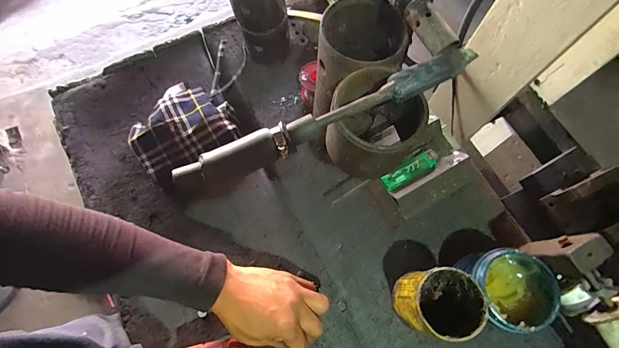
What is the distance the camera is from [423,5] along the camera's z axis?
300 mm

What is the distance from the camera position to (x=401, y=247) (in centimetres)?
48.3

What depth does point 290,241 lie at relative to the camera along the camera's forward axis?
493 mm

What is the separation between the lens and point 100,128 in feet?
1.876

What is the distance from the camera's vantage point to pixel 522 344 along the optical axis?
17.32 inches

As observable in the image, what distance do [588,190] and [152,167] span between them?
30.52 inches

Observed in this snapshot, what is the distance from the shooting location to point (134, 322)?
1.504 feet

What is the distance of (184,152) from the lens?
20.61 inches

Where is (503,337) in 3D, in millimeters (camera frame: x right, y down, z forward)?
(261, 220, 445)

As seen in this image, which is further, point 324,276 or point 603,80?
point 603,80

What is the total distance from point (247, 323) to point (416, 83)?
0.975 ft

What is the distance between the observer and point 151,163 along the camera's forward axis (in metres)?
0.523

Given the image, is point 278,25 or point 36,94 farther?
point 36,94

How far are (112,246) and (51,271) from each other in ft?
0.179

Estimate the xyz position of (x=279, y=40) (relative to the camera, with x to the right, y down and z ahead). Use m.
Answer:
(-0.053, -0.236, 0.585)

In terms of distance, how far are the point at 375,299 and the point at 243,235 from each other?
0.213 metres

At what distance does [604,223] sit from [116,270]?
31.58 inches

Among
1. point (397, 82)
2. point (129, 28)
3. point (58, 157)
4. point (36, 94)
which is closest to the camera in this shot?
point (397, 82)

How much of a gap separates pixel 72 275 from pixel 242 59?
42.5cm

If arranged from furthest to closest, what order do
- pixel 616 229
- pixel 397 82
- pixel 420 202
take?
1. pixel 616 229
2. pixel 420 202
3. pixel 397 82

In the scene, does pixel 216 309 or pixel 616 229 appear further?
pixel 616 229

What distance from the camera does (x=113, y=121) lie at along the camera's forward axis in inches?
22.87

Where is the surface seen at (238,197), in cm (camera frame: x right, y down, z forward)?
(-11.1, 3.7, 51.8)
